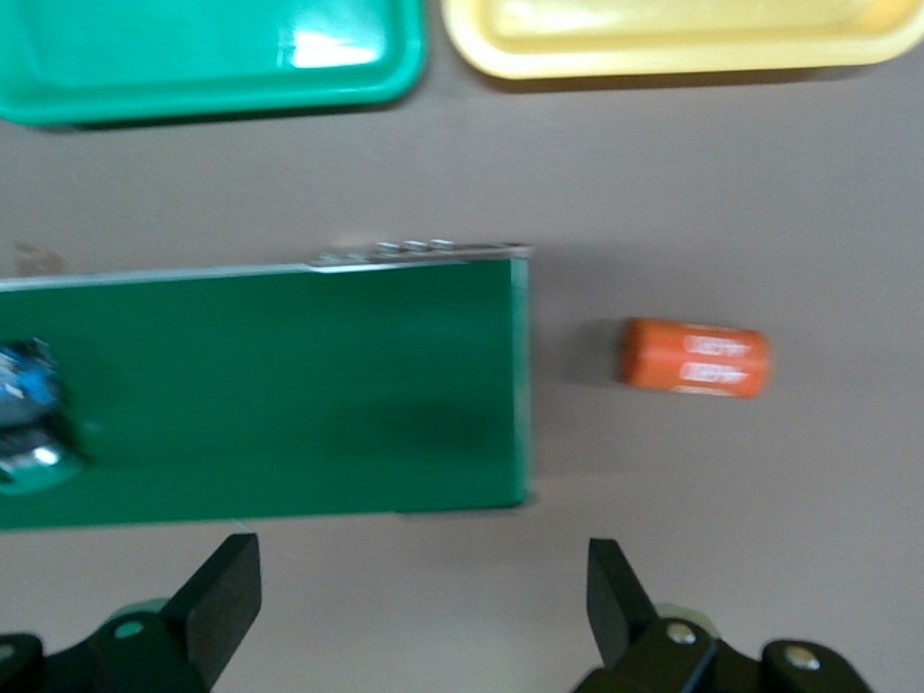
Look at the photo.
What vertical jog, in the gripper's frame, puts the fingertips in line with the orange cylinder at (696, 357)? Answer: 3.4 centimeters up.
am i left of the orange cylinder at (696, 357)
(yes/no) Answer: yes
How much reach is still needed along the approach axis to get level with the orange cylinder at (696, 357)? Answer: Approx. 18.3 centimeters.
